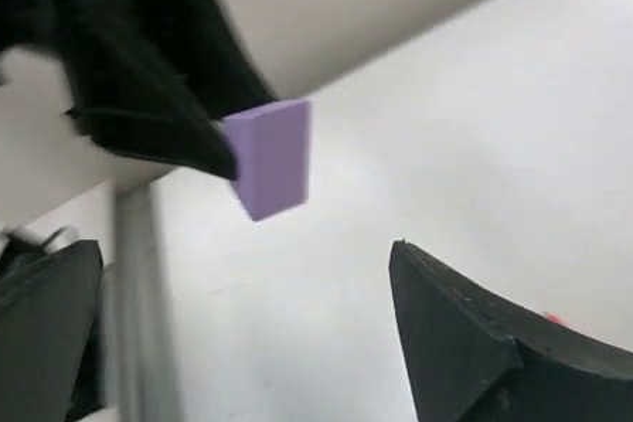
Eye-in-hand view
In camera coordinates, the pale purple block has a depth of 23.4 centimeters.
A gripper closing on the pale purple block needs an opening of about 3.2 centimeters.
